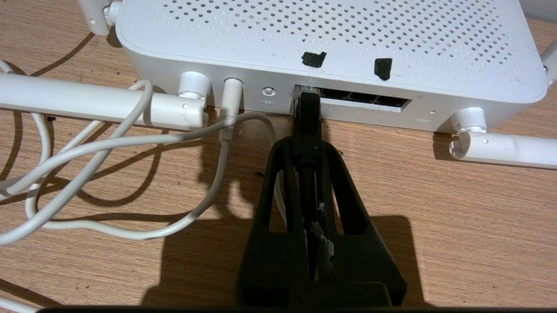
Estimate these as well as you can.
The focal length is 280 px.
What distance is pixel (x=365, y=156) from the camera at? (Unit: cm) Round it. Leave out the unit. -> 14
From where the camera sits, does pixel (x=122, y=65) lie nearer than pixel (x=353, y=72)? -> no
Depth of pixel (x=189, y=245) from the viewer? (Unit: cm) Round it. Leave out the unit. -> 11
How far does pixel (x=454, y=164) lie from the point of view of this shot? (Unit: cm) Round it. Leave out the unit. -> 14
